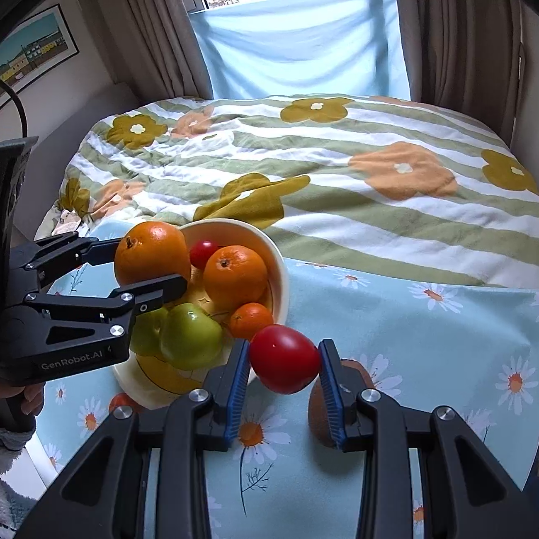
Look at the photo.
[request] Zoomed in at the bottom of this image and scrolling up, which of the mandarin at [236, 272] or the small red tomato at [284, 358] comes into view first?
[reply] The small red tomato
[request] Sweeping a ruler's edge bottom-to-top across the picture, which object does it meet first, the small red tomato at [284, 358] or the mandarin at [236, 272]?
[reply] The small red tomato
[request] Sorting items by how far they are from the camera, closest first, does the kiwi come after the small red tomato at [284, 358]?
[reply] Yes
